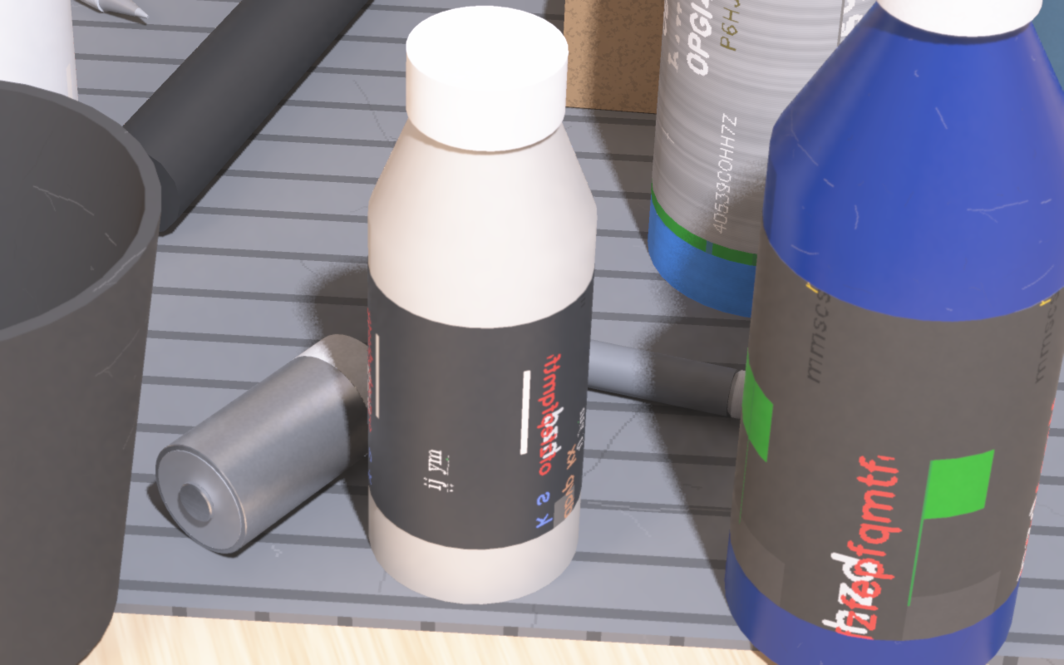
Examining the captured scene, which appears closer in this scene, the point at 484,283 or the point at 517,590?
the point at 484,283

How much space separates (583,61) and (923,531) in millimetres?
223

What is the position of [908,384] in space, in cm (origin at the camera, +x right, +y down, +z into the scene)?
(6.8, 0.9, 49.6)

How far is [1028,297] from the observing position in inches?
19.28

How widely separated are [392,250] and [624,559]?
0.096 m

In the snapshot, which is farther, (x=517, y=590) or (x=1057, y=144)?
(x=517, y=590)

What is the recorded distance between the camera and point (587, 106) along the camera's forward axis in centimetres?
71.1

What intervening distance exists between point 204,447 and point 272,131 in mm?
160

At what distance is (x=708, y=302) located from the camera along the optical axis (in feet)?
2.113

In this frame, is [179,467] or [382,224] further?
[179,467]

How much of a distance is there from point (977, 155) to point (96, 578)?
0.189m

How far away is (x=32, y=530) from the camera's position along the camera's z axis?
50.5 cm

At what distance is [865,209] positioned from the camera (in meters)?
0.480

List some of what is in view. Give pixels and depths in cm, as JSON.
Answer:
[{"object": "bottle", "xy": [480, 315], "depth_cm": 51.6}]

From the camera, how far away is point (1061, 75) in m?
0.624

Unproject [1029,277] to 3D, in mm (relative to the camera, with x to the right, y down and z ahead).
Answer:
(89, -10, 487)

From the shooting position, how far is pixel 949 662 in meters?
0.542

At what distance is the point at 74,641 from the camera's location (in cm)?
53.7
